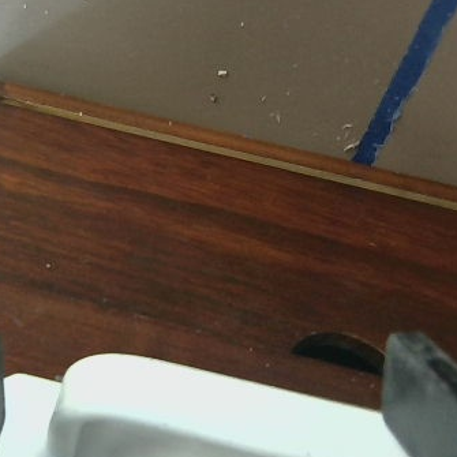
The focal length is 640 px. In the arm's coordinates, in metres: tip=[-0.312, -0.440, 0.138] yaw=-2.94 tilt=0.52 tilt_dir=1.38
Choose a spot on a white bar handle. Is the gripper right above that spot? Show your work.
White bar handle: at (246, 434)
Where the gripper would land: (250, 62)
Gap right in the image ≈ 0.016 m
Gap up in the image ≈ -0.046 m
Image right, in the arm's axes = (cos(yaw), sin(yaw)) = (cos(-2.94), sin(-2.94)) = (-0.980, -0.200)
Image up, in the arm's axes = (-sin(yaw), cos(yaw)) = (0.200, -0.980)
Move = gap right · image right + gap up · image up = 0.016 · (-0.980, -0.200) + (-0.046) · (0.200, -0.980) = (-0.025, 0.042) m
New position = tip + move = (-0.312, -0.440) + (-0.025, 0.042) = (-0.337, -0.398) m
Distance to move = √((-0.025)² + 0.042²) = 0.049 m
Lined up (within 0.02 m)? 0.049 ≥ 0.02, so no
